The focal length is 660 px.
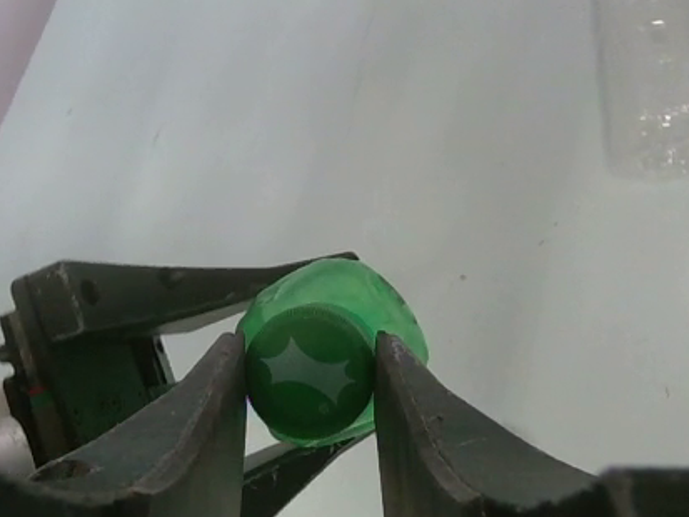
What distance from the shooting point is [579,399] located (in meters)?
0.405

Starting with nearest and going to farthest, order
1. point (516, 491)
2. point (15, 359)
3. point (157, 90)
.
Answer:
point (516, 491) → point (15, 359) → point (157, 90)

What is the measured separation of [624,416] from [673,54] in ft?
0.796

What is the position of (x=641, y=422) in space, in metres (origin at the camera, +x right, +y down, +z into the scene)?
(0.175, 0.097, 0.388)

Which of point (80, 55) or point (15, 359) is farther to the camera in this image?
point (80, 55)

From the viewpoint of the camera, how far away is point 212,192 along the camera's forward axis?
1.898 ft

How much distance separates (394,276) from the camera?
18.93 inches

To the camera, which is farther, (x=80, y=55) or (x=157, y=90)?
(x=80, y=55)

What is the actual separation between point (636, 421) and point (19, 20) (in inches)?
31.96

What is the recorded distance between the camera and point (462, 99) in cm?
50.4

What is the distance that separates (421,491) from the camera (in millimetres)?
85

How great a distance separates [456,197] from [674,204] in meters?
0.142

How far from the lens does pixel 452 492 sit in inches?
2.63

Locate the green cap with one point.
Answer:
(309, 377)

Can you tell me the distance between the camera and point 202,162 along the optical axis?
1.950 feet

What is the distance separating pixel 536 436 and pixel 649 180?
7.07 inches

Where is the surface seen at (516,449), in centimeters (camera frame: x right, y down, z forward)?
(2.2, 2.5, 8.5)

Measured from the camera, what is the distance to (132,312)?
0.631 ft
